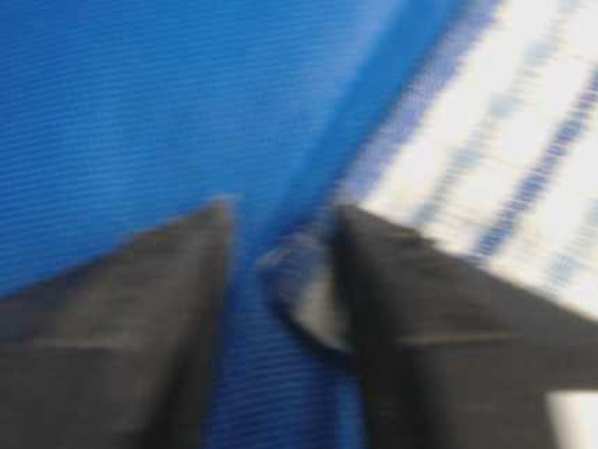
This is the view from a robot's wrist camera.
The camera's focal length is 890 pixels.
Find the depth of the towel located at <311, 286>.
[1] 0.161 m
[2] 0.547 m
[3] 0.363 m
[4] 0.242 m

[1]

Guess how far pixel <184, 62> is from the lens.
[1] 0.082 m
[2] 0.173 m
[3] 0.039 m

[2]

Find the distance between pixel <576, 350> and the camera.
[1] 0.095 m
[2] 0.159 m
[3] 0.267 m
[4] 0.056 m

[1]

